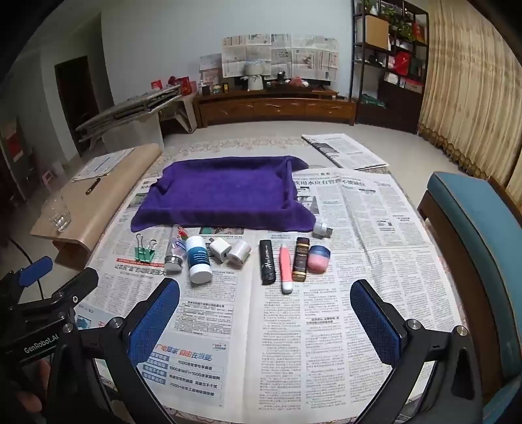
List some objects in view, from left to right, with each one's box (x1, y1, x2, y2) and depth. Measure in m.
newspaper: [72, 148, 133, 182]; 0.571 m
newspaper: [76, 168, 460, 424]; 0.229 m
purple towel: [131, 156, 315, 232]; 0.446 m
green binder clip: [135, 233, 157, 263]; 0.340 m
white bottle: [186, 235, 212, 284]; 0.279 m
newspaper: [200, 53, 222, 71]; 1.821 m
newspaper: [200, 68, 220, 85]; 1.951 m
white charger: [209, 237, 232, 263]; 0.318 m
white charger: [226, 240, 251, 266]; 0.312 m
pink tube: [279, 244, 293, 294]; 0.312 m
black and gold tube: [292, 237, 310, 282]; 0.298 m
newspaper: [301, 134, 389, 170]; 0.602 m

